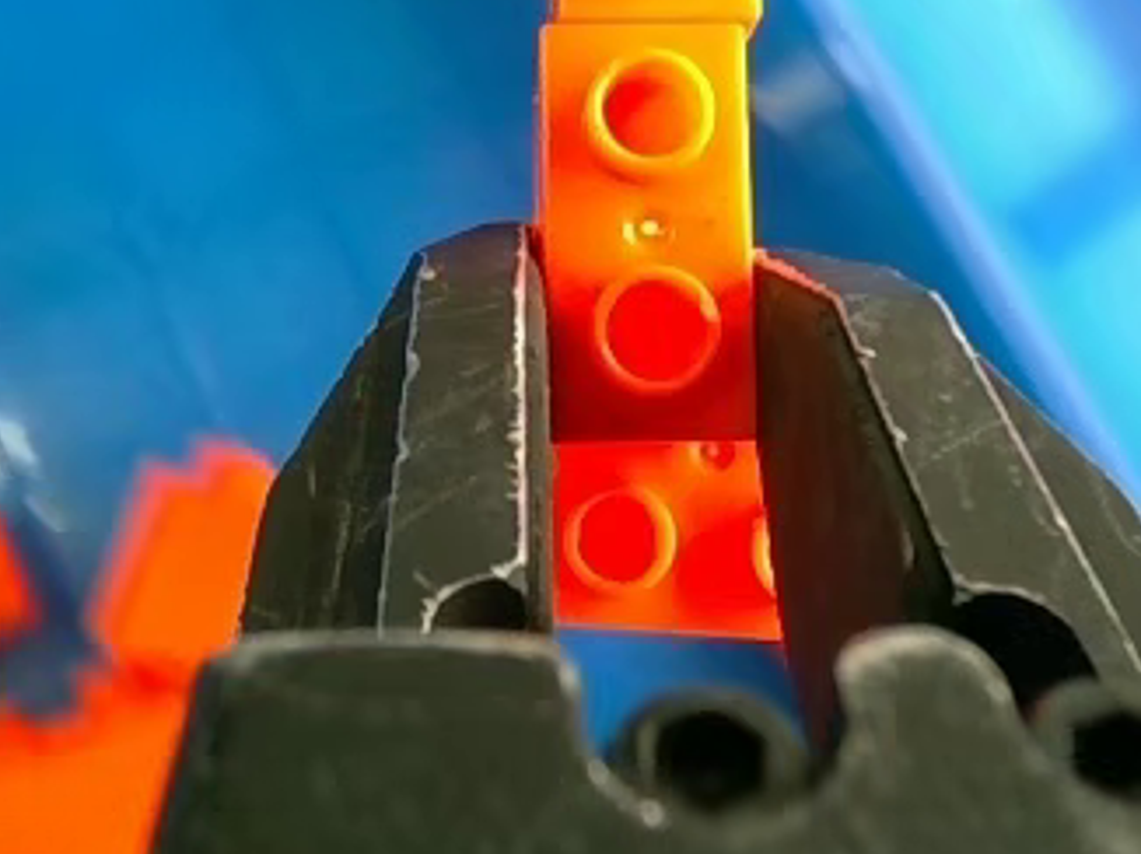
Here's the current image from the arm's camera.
Can u tell how long the orange brick located at (642, 103) is
Roughly is fine. Answer: ~3 centimetres.
Depth estimate for the orange brick located at (642, 103), please. Roughly is fine. Answer: ~11 centimetres.
Measured side to side, is the orange brick located at (642, 103) larger than 4 centimetres? Answer: Nope.
